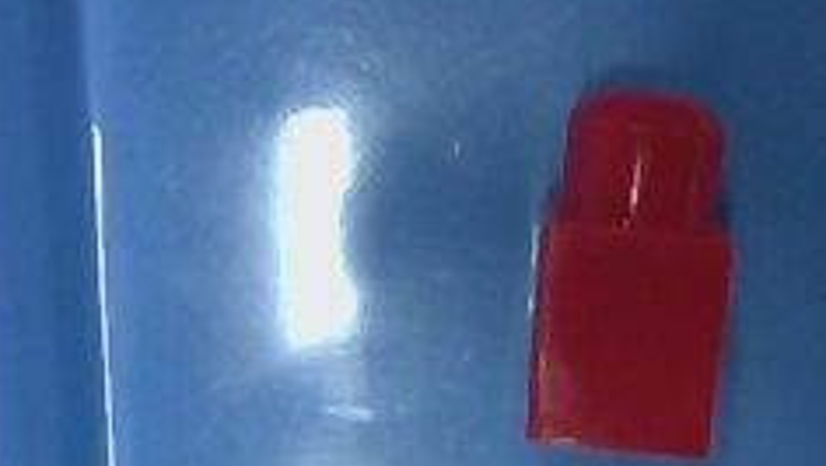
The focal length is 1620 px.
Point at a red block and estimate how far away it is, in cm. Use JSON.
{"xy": [631, 275], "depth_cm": 26.5}
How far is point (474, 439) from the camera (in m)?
0.30
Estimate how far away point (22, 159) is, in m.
0.27
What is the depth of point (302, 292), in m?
0.29
